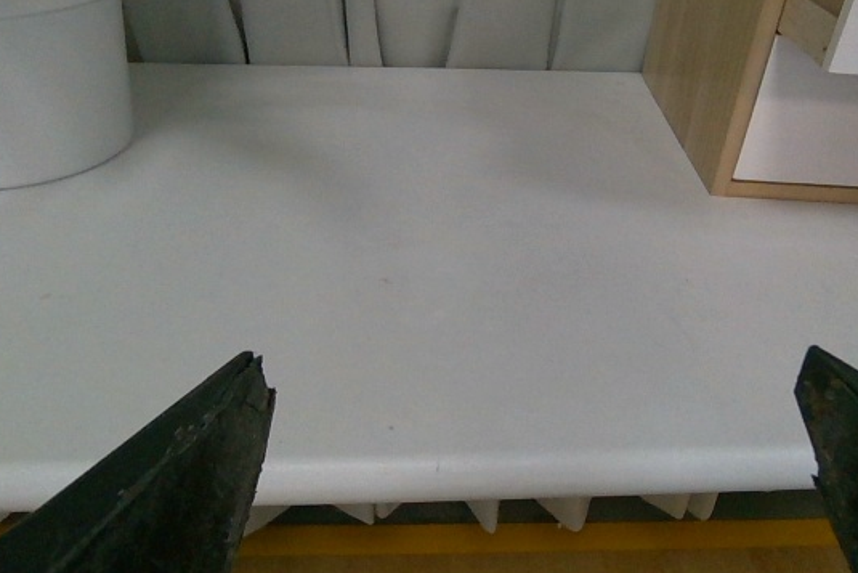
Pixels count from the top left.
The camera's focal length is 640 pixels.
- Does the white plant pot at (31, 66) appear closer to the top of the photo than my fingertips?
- yes
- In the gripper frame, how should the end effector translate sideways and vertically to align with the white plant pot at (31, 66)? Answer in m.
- left: 0.276 m, down: 0.031 m
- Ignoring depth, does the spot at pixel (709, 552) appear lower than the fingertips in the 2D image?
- yes
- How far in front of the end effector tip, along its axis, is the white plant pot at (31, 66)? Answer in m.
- 0.317 m
